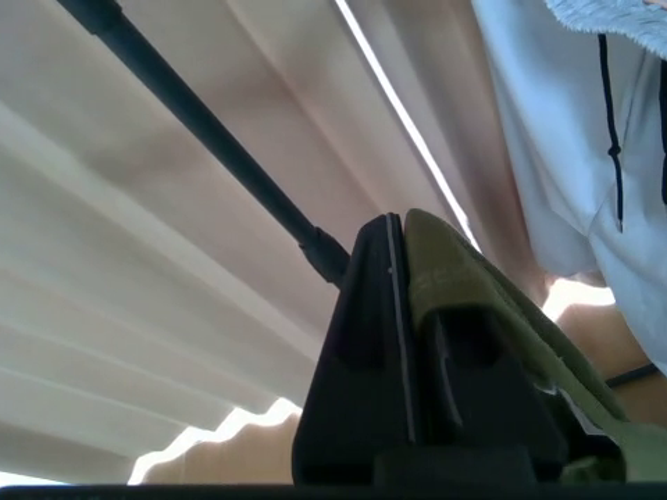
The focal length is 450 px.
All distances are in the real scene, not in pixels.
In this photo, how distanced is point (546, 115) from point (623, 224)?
13.8 centimetres

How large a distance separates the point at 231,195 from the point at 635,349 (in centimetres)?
93.4

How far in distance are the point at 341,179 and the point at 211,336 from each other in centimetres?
46.9

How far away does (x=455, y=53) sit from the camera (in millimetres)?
552

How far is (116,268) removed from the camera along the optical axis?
0.794m

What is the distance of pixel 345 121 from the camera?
674 mm

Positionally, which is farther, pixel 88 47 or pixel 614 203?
pixel 88 47

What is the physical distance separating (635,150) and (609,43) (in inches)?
3.71

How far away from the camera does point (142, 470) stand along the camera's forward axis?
1.474 meters

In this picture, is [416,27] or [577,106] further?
[416,27]

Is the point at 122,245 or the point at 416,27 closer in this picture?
the point at 416,27

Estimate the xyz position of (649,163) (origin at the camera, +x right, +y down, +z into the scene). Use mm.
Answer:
(244, -67, 332)

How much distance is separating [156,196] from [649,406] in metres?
1.054

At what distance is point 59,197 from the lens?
0.679m

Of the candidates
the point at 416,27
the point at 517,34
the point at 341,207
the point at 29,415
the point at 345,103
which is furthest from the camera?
the point at 29,415

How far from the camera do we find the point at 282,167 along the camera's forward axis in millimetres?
709

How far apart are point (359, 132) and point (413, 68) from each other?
149 mm

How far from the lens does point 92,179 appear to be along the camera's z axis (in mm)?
662

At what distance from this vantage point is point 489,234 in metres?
0.857

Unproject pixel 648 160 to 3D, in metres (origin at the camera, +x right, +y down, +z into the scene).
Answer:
(0.242, -0.069, 0.332)

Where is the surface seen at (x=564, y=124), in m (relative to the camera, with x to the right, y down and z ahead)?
(0.195, -0.107, 0.370)

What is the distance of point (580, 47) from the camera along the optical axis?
0.992ft

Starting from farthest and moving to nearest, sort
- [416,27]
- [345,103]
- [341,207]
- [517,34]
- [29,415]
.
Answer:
1. [29,415]
2. [341,207]
3. [345,103]
4. [416,27]
5. [517,34]
